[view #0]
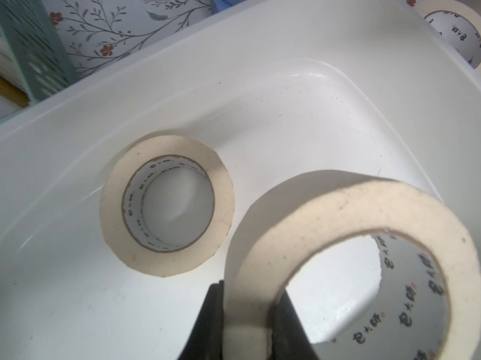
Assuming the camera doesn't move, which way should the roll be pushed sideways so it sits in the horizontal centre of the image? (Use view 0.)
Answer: right
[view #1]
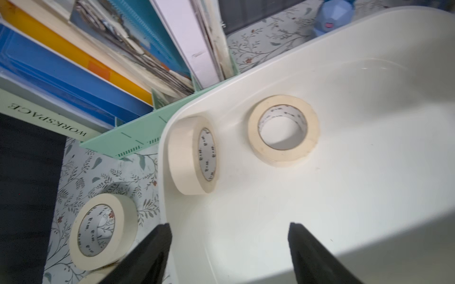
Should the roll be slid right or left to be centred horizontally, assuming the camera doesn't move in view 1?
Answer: right
